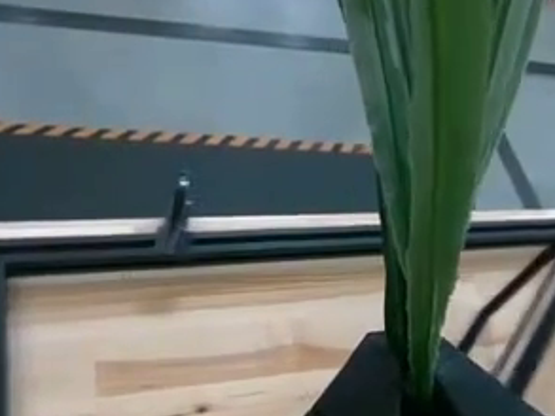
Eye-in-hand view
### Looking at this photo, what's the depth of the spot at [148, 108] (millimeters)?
1690 mm

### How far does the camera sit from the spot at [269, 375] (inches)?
17.2 in

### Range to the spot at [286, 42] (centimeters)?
198.9 cm

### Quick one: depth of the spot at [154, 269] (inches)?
18.5 in

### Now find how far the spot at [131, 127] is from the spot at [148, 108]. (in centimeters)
8.8 cm

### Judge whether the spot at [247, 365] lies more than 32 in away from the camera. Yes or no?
no

